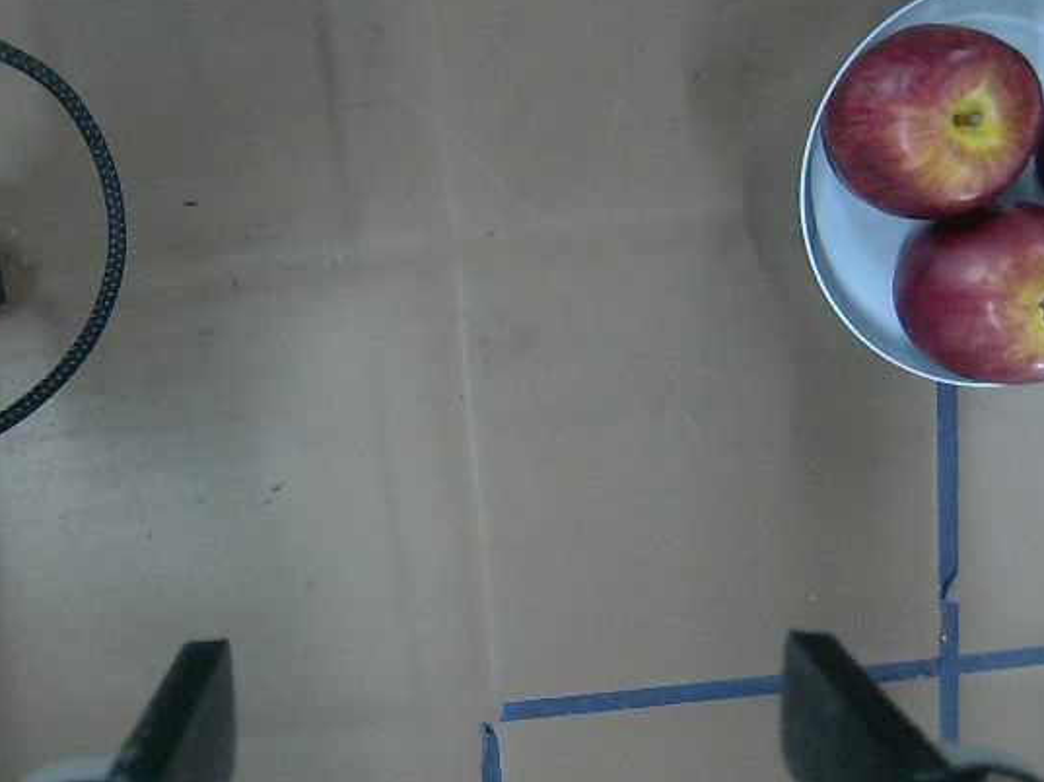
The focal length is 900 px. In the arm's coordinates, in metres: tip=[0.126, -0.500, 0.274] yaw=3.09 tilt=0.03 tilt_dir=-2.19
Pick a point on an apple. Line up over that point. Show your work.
Apple: pixel (934, 109)
Where the gripper would land: (455, 411)
Offset right in the image ≈ 0.187 m
Offset up in the image ≈ 0.127 m
Image right, in the arm's axes = (cos(yaw), sin(yaw)) = (cos(3.09), sin(3.09)) = (-0.999, 0.052)
Image up, in the arm's axes = (-sin(yaw), cos(yaw)) = (-0.052, -0.999)
Move = offset right × image right + offset up × image up = 0.187 × (-0.999, 0.052) + 0.127 × (-0.052, -0.999) = (-0.193, -0.117) m
New position = tip + move = (0.126, -0.500) + (-0.193, -0.117) = (-0.067, -0.617) m
Length of the move = √((-0.193)² + (-0.117)²) = 0.226 m
Lined up to begin with (within 0.02 m)? 0.226 ≥ 0.02, so no
